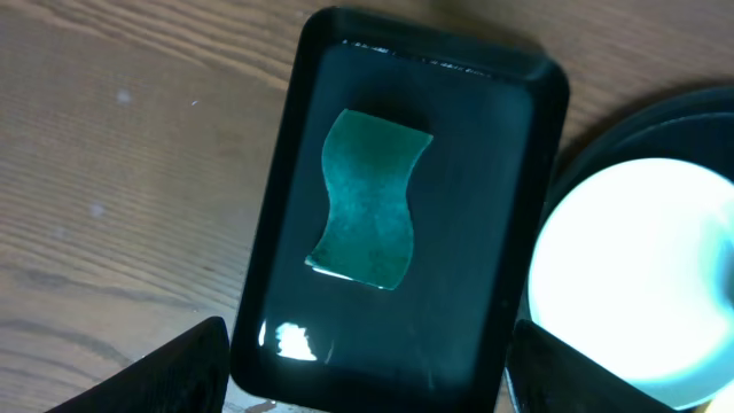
L/R of the rectangular tray @ (408, 343) w.r.t. gripper: right
the rectangular tray @ (408, 343) height off gripper centerline, wrist view: down by 15.0 cm
hand lateral shift for the sponge @ (373, 148): right by 0.3 cm
the sponge @ (373, 148) distance along gripper axis: 18.1 cm
